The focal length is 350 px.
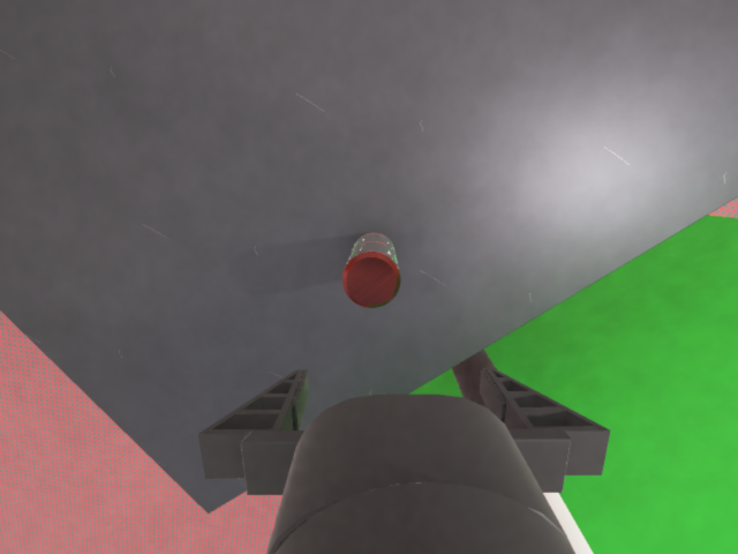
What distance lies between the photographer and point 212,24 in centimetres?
38.0

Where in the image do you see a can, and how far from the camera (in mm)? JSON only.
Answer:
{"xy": [371, 271], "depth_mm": 309}

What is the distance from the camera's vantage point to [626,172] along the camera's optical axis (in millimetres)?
407

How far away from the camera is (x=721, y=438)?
0.50 m

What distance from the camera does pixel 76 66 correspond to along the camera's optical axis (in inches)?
15.56

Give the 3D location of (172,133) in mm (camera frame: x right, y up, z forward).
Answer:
(-232, 170, 411)

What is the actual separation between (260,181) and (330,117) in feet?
0.37

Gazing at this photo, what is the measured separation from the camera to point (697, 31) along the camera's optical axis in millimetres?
368

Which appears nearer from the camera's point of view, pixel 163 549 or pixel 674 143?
pixel 674 143

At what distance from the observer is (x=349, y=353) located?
0.48 metres

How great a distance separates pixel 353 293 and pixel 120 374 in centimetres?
40.8

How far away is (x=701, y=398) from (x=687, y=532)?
0.22 m

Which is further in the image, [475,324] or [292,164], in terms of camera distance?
[475,324]

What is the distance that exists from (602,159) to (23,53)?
0.67 metres

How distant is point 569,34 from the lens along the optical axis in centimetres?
37.2

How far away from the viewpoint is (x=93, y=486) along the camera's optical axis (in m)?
1.55

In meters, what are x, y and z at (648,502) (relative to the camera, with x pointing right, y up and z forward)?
(0.394, -0.317, 0.489)

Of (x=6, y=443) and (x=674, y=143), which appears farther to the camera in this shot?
(x=6, y=443)
